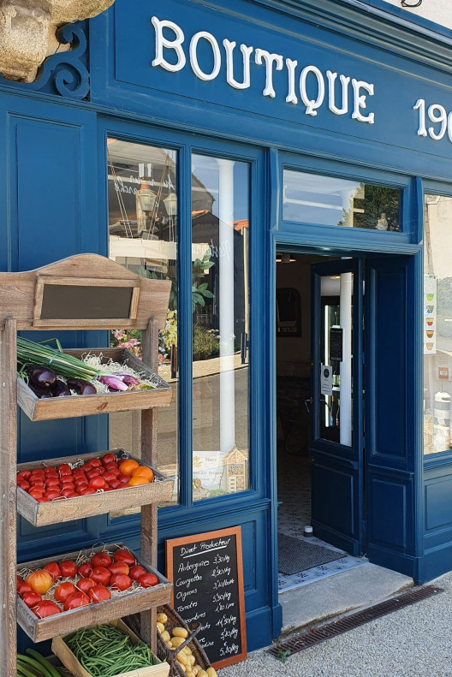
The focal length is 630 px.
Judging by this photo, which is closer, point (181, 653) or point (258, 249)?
point (181, 653)

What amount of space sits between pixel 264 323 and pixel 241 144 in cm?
121

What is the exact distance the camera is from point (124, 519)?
145 inches

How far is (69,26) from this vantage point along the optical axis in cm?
340

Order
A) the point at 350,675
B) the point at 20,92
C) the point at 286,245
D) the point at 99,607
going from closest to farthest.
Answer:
the point at 99,607 → the point at 20,92 → the point at 350,675 → the point at 286,245

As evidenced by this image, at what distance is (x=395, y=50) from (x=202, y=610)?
446 centimetres

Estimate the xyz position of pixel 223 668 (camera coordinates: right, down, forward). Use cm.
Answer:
(-1, 205, 392)

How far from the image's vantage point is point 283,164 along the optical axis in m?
4.46

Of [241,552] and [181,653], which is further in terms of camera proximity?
[241,552]

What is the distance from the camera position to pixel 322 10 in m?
4.54

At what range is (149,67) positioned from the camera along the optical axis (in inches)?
148

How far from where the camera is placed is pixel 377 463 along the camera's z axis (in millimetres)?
5636

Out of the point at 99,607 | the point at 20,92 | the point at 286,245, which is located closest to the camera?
the point at 99,607

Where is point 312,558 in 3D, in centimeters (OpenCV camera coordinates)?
(77, 195, 563)

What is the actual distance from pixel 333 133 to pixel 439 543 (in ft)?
11.8

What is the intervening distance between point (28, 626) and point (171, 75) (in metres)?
3.09

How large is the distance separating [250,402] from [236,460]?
1.35 feet

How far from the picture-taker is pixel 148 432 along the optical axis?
10.4 feet

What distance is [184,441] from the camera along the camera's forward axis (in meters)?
4.03

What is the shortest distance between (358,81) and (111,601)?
161 inches

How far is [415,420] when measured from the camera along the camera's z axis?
5336 millimetres

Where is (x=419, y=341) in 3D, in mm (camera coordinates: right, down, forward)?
(1646, 22, 5380)

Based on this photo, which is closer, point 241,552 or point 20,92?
point 20,92
